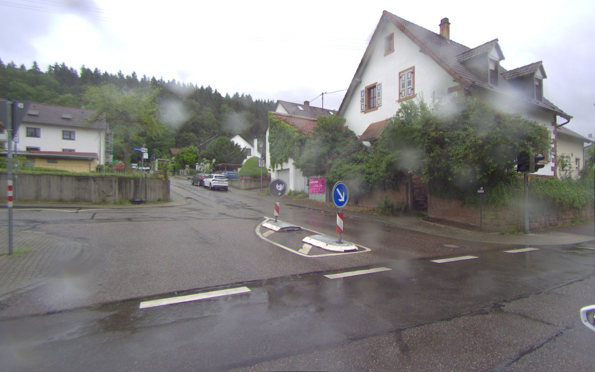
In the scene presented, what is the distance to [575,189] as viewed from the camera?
51.7ft

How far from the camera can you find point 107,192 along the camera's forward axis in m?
15.1

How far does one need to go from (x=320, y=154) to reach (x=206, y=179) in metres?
16.3

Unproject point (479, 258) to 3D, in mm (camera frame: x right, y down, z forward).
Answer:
(7071, 2653, 12010)

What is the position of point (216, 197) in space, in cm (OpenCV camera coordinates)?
(-819, 86, 2995)

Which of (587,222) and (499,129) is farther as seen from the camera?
(587,222)

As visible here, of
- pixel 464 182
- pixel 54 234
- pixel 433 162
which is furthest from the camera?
pixel 464 182

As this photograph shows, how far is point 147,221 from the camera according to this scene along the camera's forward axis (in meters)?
10.3

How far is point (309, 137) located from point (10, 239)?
1949 centimetres

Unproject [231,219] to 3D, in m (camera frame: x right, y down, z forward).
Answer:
(-2.55, 1.13, 11.31)

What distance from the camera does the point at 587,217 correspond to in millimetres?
16407

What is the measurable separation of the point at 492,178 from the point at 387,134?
4.35 m

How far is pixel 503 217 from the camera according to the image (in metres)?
11.9

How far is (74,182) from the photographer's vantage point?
14.5 metres

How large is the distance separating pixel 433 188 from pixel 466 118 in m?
3.22

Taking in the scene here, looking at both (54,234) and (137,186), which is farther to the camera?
(137,186)

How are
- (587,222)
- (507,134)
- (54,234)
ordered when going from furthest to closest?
(587,222) → (507,134) → (54,234)

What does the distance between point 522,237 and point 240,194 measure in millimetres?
20894

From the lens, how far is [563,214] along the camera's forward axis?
15.0 m

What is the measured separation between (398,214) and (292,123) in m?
14.8

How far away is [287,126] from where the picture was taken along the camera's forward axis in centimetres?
2483

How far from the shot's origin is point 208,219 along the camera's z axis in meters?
11.2

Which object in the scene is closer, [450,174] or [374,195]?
[450,174]
